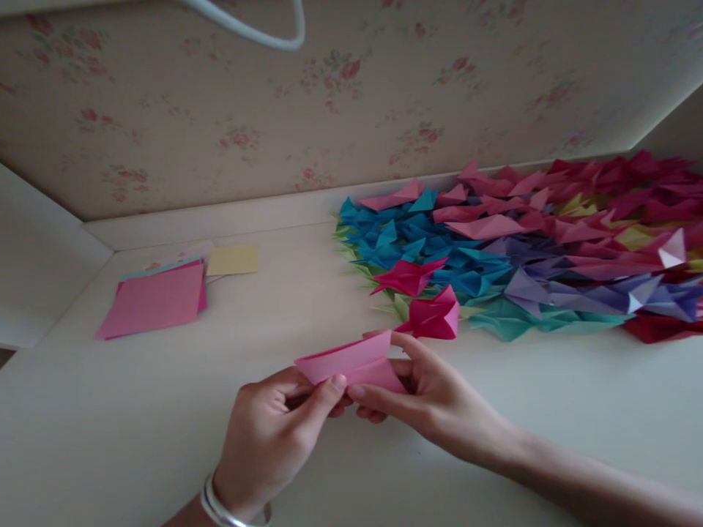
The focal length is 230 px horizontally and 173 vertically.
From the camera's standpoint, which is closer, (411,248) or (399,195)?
(411,248)

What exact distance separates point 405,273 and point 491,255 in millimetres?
122

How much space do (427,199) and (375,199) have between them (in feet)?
0.305

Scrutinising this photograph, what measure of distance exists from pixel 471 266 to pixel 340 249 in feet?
0.689

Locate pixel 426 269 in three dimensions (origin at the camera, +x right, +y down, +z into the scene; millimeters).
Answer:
(97, 10, 321)

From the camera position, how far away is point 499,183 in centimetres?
47.3

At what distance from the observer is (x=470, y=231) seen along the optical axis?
365 millimetres

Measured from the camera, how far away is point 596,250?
35.8cm

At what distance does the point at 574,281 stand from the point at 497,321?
0.449ft

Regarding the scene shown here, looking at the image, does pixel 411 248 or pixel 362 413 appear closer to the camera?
pixel 362 413

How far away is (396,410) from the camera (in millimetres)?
183

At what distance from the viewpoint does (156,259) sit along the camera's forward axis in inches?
17.57

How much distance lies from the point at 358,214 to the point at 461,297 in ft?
0.821

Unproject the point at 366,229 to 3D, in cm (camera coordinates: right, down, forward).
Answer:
(2.5, -8.4, 42.6)

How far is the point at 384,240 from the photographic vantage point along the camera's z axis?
39.3 centimetres

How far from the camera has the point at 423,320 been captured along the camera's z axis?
289 millimetres

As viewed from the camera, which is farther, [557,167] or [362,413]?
[557,167]

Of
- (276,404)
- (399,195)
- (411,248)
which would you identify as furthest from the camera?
(399,195)

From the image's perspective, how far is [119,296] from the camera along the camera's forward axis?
1.138 feet

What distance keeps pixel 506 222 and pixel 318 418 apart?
392 millimetres

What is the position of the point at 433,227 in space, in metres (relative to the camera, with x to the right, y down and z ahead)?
(0.139, -0.083, 0.421)

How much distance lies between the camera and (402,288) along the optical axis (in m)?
0.322

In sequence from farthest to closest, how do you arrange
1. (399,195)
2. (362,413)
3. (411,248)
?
(399,195), (411,248), (362,413)
